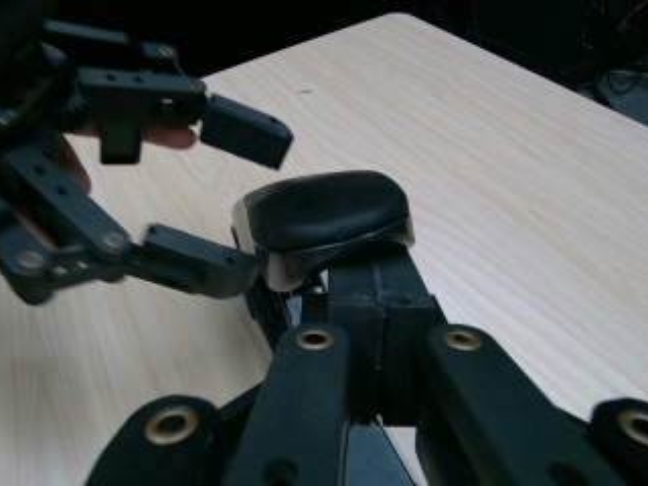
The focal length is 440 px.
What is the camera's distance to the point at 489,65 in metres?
0.495

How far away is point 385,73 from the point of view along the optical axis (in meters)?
0.502

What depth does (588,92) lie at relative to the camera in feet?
5.090

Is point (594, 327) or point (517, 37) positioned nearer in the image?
point (594, 327)

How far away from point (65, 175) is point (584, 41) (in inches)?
68.62

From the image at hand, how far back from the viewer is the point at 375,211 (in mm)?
105

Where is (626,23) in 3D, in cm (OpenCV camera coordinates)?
(111.6, -81.0, 160.9)

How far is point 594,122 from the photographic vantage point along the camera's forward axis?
1.348 ft

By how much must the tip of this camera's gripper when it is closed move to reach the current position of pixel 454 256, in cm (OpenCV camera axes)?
(8.6, 0.1, 20.8)

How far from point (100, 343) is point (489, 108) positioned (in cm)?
40.3

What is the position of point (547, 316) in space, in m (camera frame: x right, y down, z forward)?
(0.144, 0.048, 0.282)

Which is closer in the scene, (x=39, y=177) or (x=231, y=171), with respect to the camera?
(x=39, y=177)

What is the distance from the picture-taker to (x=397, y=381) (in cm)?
8.2

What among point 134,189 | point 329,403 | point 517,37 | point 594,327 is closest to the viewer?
point 329,403

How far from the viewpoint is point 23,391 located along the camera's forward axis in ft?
0.903

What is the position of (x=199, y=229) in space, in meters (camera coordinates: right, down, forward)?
(-0.101, -0.011, 0.358)

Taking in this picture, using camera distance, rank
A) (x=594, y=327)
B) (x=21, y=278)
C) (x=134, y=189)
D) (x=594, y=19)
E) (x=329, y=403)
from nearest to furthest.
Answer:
(x=329, y=403) → (x=21, y=278) → (x=594, y=327) → (x=134, y=189) → (x=594, y=19)

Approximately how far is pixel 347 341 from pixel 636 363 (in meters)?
0.265

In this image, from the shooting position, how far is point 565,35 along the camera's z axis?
141.7cm

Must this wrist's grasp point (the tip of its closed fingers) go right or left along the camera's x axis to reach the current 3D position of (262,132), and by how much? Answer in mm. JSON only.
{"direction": "left", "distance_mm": 39}

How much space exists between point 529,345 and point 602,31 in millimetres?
1703

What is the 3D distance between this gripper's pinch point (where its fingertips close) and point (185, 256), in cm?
7.0

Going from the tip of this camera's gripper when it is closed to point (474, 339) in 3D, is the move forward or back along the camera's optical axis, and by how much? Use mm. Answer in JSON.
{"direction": "back", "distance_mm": 39}

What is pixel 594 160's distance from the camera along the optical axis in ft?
1.232

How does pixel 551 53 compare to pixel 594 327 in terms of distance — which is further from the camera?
pixel 551 53

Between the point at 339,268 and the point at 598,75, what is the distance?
1888 millimetres

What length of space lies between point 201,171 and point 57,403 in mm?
222
